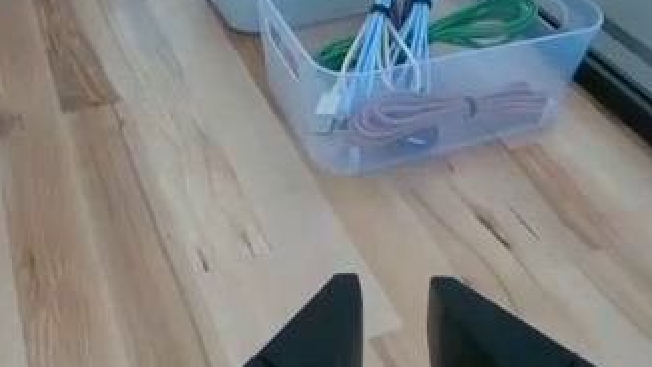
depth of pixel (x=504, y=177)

Approx. 409 mm.

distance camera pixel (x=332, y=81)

Approx. 350 mm.

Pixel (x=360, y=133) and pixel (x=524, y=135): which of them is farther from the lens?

Pixel (x=524, y=135).

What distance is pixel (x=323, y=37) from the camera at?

Approx. 485 mm.

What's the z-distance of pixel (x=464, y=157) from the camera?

Approx. 422 mm.

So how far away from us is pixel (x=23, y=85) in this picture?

Approx. 454 mm.

